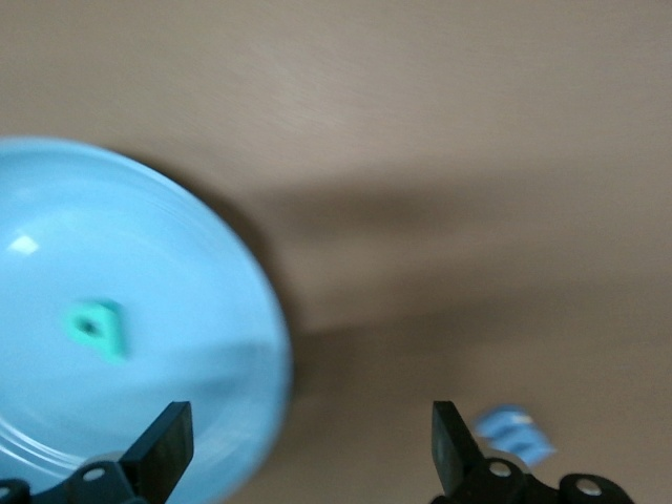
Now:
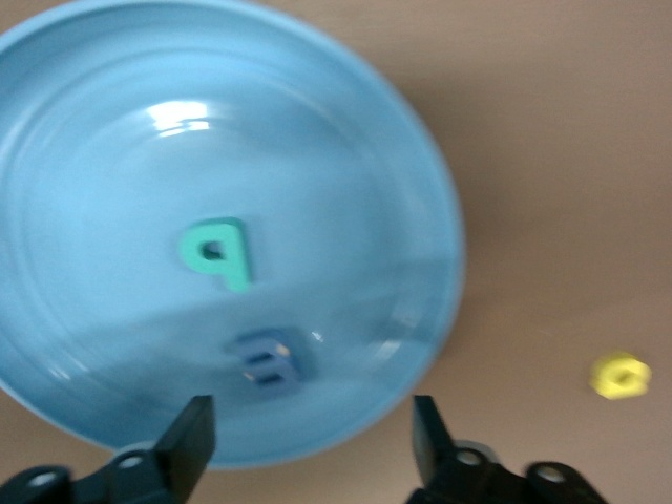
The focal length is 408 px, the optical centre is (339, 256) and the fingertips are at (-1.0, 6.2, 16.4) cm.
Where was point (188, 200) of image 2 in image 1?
[70, 283]
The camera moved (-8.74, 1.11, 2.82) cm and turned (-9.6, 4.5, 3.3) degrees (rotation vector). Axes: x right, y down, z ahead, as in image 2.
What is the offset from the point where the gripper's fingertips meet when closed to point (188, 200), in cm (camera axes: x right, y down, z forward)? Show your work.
Same point in image 1: (70, 283)
Lens distortion: small
With the camera's turn undone = (70, 283) rotated by (9.6, -4.5, -3.3) degrees = (22, 231)
Shift in x = 22 − 188 = -166 px
Pixels from centre = 22 − 339 = -317 px
Depth = (focal length × move right − pixels from centre × move ahead) / shift = (408 × (-8.74) − (-317) × 2.82) / (-166) = (-3565.92 − (-893.94)) / (-166) = -2671.98 / (-166) = 16.1 cm
Right of the camera = (x − centre x) × depth / focal length = (188 − 339) × 16.1 / 408 = -6.0 cm
Down from the camera = (y − centre y) × depth / focal length = (200 − 256) × 16.1 / 408 = -2.2 cm
From the fingertips = (right, down, depth) − fingertips = (-6.0, -2.2, 16.1) − (-1.0, 6.2, 16.4) = (-5.0, -8.4, -0.3) cm
Is that point where the fingertips would close? no
